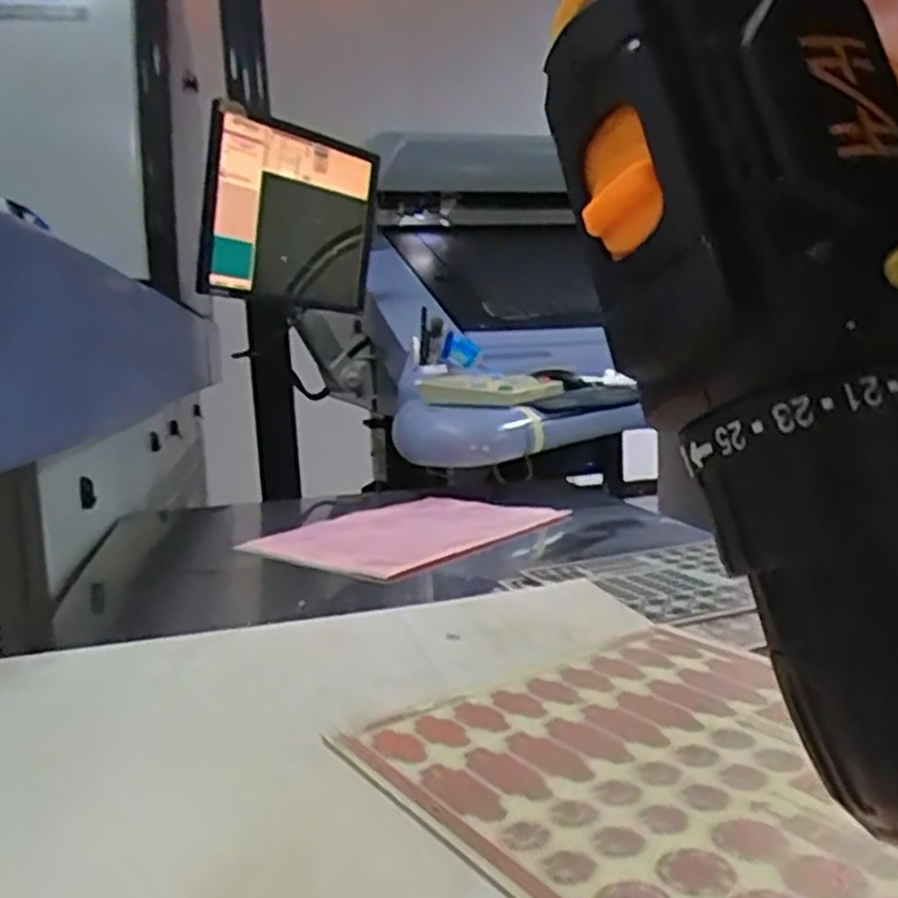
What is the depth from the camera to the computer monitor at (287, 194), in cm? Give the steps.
Edges: (293, 124), (272, 302)
True size parallel to the image plane ≈ 32.3 cm
Size in the image = √((293 − 272)² + (302 − 124)²) = 179 px
Focal length ≈ 840 px
Distance from the camera = focal length × true size / size in the image = 840 × 32.3 / 179 = 151.6 cm
